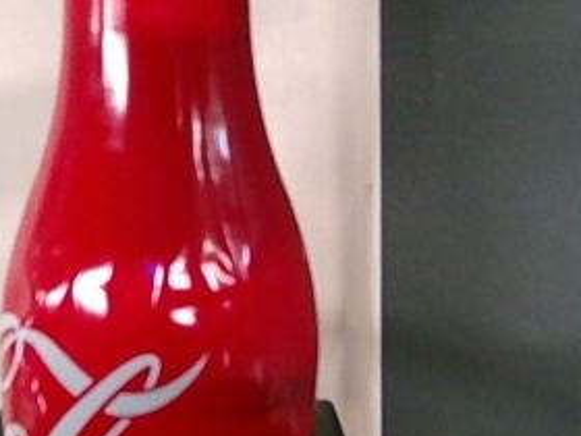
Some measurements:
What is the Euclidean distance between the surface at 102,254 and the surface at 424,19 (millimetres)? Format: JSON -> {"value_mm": 120}
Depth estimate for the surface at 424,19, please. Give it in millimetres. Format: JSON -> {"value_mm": 190}
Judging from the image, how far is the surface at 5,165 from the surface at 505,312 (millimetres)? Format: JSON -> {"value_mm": 136}
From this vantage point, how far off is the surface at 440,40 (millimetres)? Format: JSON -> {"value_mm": 191}
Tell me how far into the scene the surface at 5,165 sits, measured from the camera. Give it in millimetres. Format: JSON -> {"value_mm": 213}
